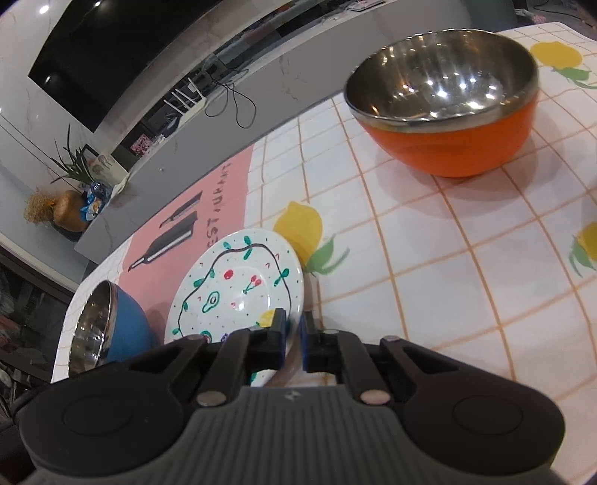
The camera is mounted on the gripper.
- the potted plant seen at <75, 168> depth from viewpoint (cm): 145
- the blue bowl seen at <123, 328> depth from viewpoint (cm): 20
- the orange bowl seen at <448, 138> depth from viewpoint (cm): 11
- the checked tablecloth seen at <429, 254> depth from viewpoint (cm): 15
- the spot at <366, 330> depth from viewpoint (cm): 15
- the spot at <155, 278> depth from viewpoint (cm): 32
